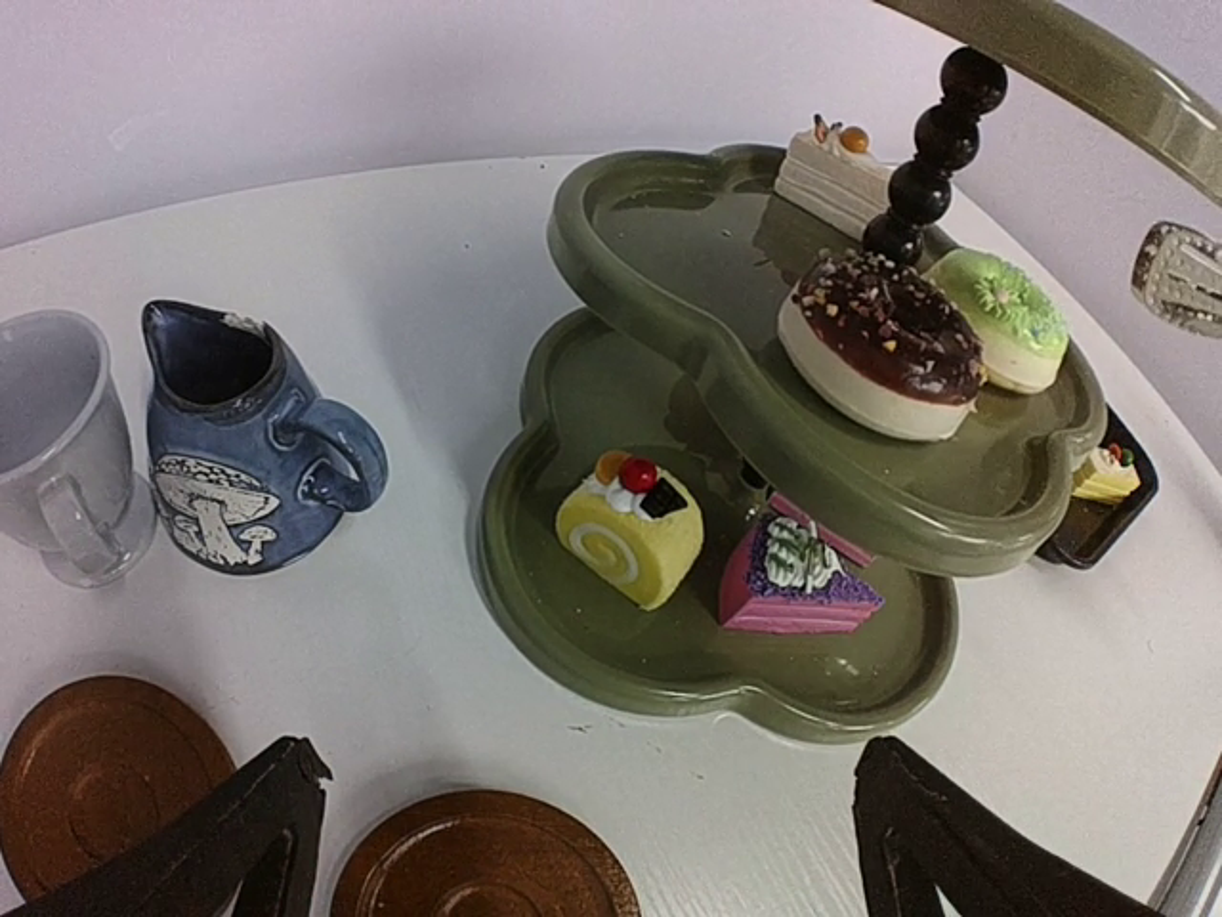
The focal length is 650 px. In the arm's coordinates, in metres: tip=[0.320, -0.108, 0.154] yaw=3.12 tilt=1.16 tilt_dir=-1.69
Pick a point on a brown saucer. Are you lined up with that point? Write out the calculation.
Brown saucer: pixel (482, 851)
Spot straight below the gripper: (505, 852)
Offset right in the image: about -0.008 m
Offset up in the image: about 0.000 m
Image right, in the arm's axes = (cos(yaw), sin(yaw)) = (cos(3.12), sin(3.12)) = (-1.000, 0.022)
Image up, in the arm's axes = (-sin(yaw), cos(yaw)) = (-0.022, -1.000)
Move = offset right * image right + offset up * image up = -0.008 * (-1.000, 0.022) + 0.000 * (-0.022, -1.000) = (0.008, 0.000) m
Target = tip + move = (0.320, -0.108) + (0.008, 0.000) = (0.328, -0.108) m
Length of the move = sqrt(0.008^2 + 0.000^2) = 0.008 m
Lined up (within 0.02 m)? 0.008 < 0.02, so yes
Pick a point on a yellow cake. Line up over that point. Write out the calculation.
Yellow cake: pixel (631, 524)
Spot straight below the gripper: (505, 852)
Offset right in the image: about 0.037 m
Offset up in the image: about 0.120 m
Image right, in the arm's axes = (cos(yaw), sin(yaw)) = (cos(3.12), sin(3.12)) = (-1.000, 0.022)
Image up, in the arm's axes = (-sin(yaw), cos(yaw)) = (-0.022, -1.000)
Move = offset right * image right + offset up * image up = 0.037 * (-1.000, 0.022) + 0.120 * (-0.022, -1.000) = (-0.040, -0.119) m
Target = tip + move = (0.320, -0.108) + (-0.040, -0.119) = (0.280, -0.227) m
Length of the move = sqrt((-0.040)^2 + (-0.119)^2) = 0.126 m
Lined up already (within 0.02 m)? 0.126 >= 0.02, so no
